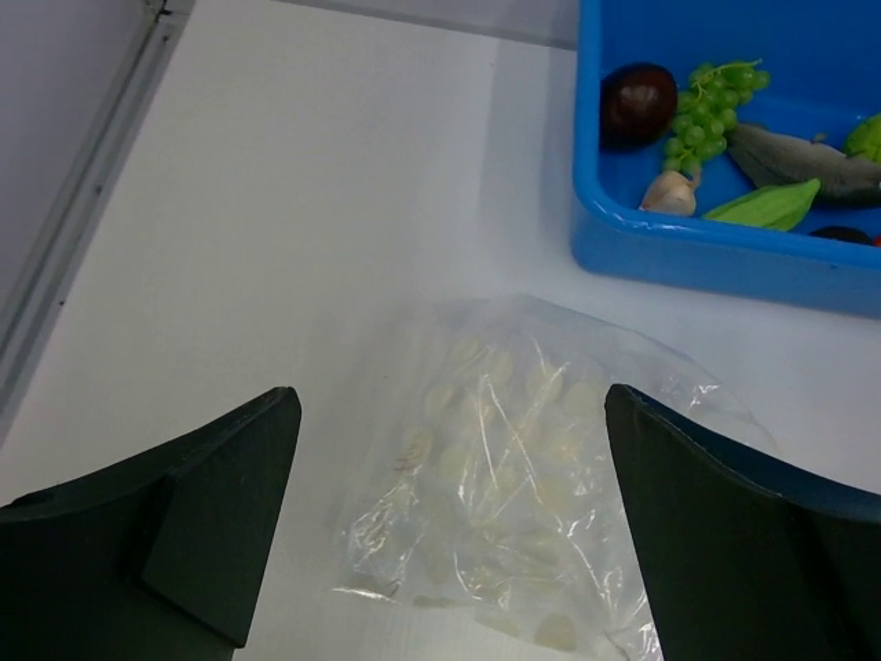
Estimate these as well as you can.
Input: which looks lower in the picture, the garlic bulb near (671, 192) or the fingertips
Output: In the picture, the fingertips appear lower than the garlic bulb near (671, 192).
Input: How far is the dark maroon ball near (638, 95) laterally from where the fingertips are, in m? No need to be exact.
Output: It comes to 0.17 m to the right.
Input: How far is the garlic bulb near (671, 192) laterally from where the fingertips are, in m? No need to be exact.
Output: It comes to 0.19 m to the right.
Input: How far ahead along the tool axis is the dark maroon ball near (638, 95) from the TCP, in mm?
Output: 391 mm forward.
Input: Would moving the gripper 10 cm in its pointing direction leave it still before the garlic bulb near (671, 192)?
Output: yes
